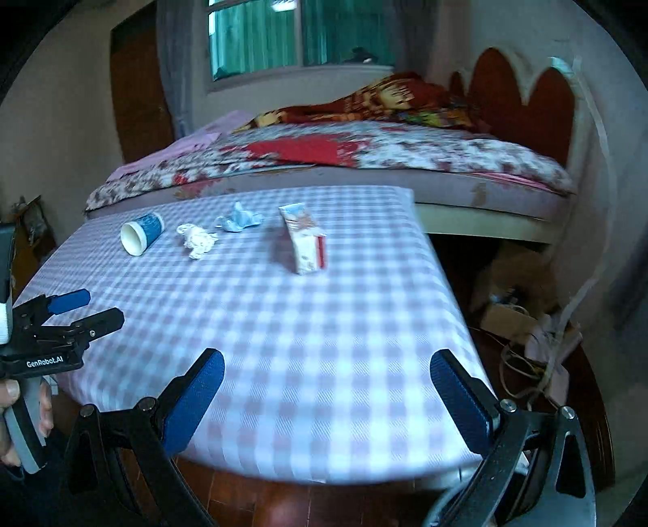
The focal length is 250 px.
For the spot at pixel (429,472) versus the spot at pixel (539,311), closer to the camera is the spot at pixel (429,472).
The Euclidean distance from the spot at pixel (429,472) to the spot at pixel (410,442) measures 1.6 inches.
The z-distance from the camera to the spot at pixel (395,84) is 45.2 inches.
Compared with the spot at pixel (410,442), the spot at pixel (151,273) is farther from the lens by 7.6 inches.
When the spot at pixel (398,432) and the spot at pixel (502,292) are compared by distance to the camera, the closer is the spot at pixel (398,432).
